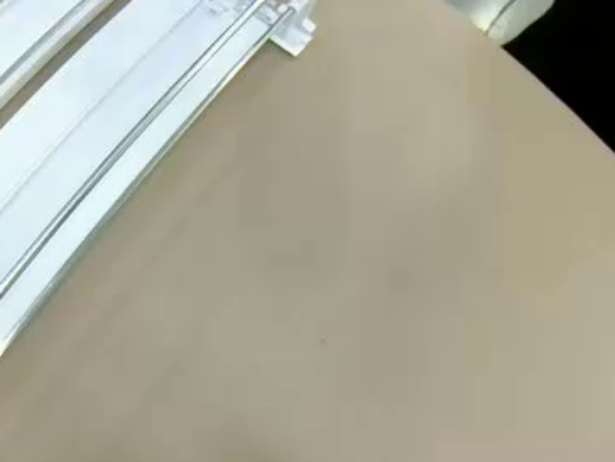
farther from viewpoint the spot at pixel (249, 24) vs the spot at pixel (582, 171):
the spot at pixel (582, 171)
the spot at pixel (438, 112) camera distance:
12.8 inches
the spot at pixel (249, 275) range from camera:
10.4 inches
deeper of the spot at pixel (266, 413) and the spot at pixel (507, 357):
the spot at pixel (507, 357)
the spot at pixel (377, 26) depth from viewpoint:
13.1 inches
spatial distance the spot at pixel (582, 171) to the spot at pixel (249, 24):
8.3 inches
